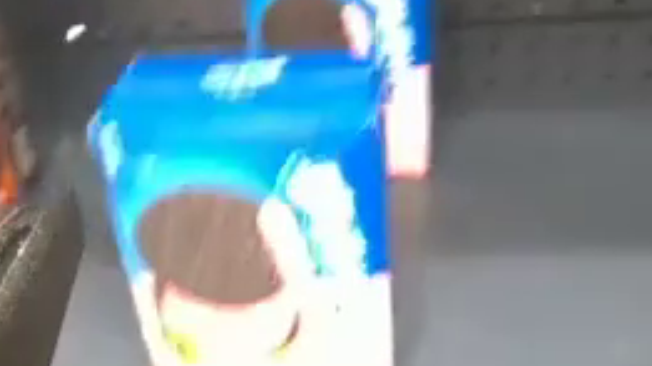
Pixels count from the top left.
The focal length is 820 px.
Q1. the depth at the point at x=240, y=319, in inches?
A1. 12.4 inches.

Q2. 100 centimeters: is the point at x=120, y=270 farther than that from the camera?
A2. No.

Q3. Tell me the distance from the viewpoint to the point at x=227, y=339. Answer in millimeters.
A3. 322 millimeters.

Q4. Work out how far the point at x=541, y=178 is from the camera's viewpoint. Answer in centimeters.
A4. 46.4 centimeters.

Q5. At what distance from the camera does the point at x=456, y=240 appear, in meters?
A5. 0.423 meters.

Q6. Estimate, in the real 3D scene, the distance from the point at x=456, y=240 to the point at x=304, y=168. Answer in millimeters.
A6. 169 millimeters.

